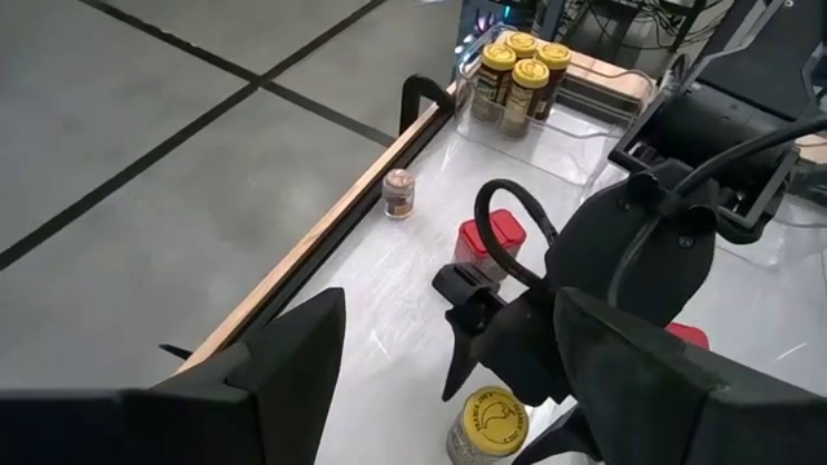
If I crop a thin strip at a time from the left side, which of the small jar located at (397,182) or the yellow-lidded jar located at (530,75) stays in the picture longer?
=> the yellow-lidded jar
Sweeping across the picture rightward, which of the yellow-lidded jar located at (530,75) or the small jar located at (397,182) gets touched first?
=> the small jar
